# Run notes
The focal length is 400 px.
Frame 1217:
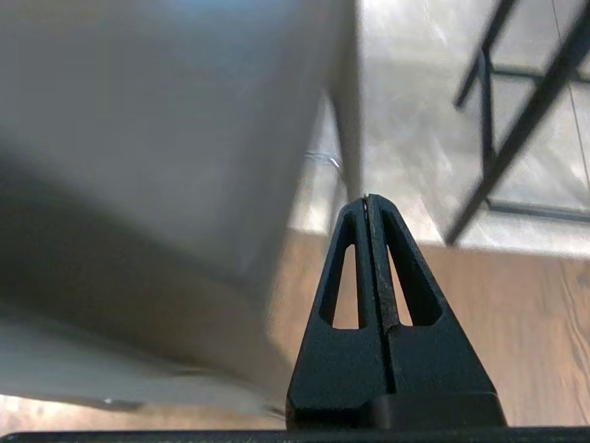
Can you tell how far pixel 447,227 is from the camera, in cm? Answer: 81.5
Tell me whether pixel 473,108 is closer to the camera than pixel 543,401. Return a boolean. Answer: False
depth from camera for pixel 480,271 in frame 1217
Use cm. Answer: 76.0
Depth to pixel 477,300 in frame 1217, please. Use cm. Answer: 73.6
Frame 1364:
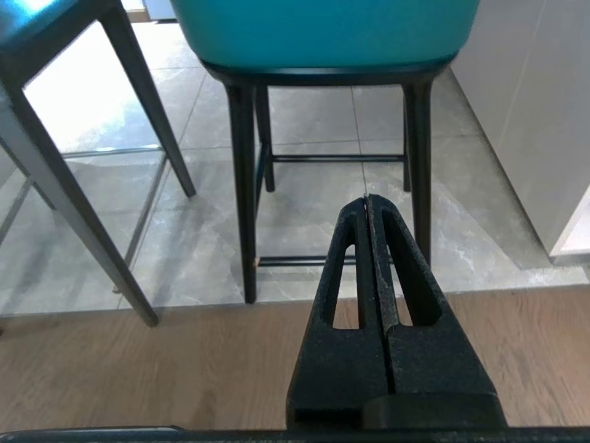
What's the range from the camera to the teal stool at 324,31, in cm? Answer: 45.5
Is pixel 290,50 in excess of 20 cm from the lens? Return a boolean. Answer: True
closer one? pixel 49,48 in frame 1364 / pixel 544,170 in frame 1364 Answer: pixel 49,48 in frame 1364
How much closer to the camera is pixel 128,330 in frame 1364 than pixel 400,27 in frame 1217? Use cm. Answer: 20.7
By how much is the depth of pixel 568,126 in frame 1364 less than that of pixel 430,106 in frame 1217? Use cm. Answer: 26.3
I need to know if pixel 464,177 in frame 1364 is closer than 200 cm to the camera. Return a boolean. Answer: True
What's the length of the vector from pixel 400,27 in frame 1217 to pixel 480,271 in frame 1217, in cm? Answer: 76.3
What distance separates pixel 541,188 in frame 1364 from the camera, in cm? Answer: 81.8
